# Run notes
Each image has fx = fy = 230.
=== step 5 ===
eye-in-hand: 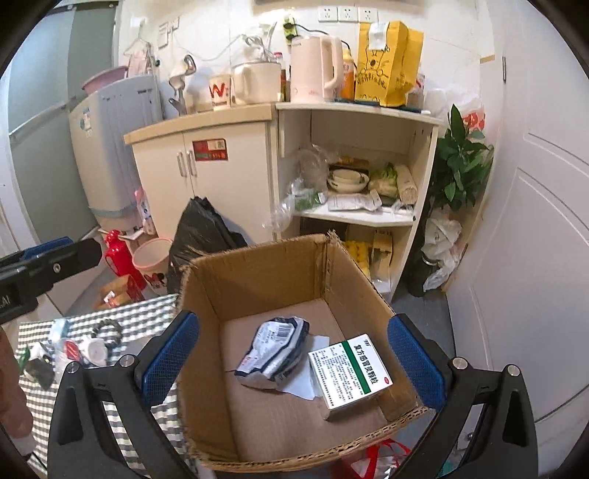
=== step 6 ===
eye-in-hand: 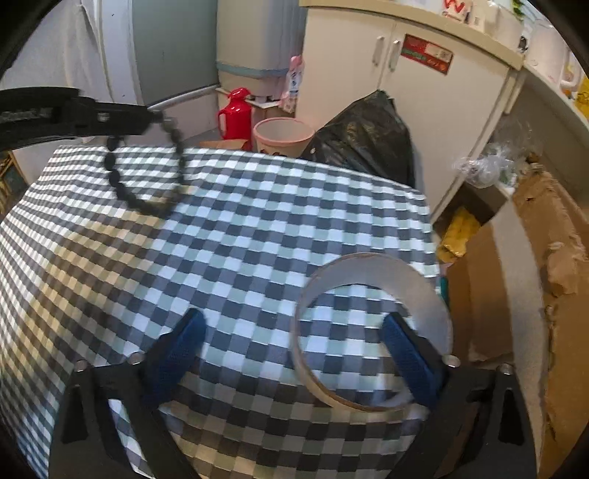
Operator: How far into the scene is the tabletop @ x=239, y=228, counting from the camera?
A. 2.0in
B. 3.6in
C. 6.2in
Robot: C
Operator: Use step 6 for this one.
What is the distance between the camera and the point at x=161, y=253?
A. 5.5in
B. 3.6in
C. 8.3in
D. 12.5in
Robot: A
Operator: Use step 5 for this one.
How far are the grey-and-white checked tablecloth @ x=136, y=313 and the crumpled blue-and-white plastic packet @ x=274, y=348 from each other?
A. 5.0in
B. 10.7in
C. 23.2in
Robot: B
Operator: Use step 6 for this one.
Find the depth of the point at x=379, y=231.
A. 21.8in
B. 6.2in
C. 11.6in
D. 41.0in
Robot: B
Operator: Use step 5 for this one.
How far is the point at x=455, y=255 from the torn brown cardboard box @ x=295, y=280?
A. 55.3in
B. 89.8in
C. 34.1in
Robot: C
